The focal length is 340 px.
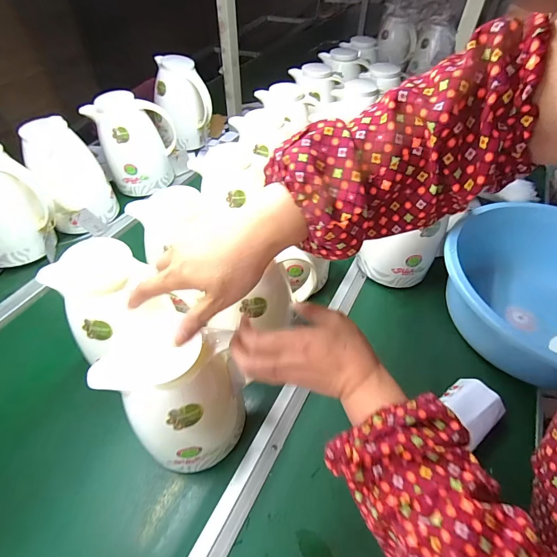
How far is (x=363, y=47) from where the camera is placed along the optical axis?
1.187 meters

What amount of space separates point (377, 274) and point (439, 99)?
0.448 metres

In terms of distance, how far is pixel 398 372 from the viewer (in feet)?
1.843

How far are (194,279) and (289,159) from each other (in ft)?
0.420

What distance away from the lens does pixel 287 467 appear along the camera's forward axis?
0.468m

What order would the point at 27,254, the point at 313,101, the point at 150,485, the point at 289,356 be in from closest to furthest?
the point at 289,356, the point at 150,485, the point at 27,254, the point at 313,101

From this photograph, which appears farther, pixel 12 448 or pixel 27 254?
pixel 27 254

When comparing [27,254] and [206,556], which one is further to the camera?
[27,254]

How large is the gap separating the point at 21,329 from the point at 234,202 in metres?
0.427

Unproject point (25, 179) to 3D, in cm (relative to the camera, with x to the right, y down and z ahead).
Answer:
(-46.1, -18.1, 61.7)

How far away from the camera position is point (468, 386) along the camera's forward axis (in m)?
0.520

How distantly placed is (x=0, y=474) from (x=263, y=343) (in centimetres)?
45.0

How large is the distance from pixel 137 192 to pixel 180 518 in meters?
0.730

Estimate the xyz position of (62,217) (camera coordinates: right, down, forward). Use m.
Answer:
(-0.468, -0.132, 0.734)

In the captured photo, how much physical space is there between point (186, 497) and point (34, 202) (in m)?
0.594

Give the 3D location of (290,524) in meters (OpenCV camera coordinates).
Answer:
(0.014, 0.307, 0.422)

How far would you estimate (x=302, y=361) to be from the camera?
1.063 ft

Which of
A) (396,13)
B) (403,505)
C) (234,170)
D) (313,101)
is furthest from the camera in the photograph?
(396,13)

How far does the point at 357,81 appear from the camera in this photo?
925mm

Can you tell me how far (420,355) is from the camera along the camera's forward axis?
1.918ft

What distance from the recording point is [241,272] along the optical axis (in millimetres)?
287

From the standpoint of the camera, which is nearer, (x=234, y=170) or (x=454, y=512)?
(x=454, y=512)

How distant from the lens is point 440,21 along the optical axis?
55.78 inches
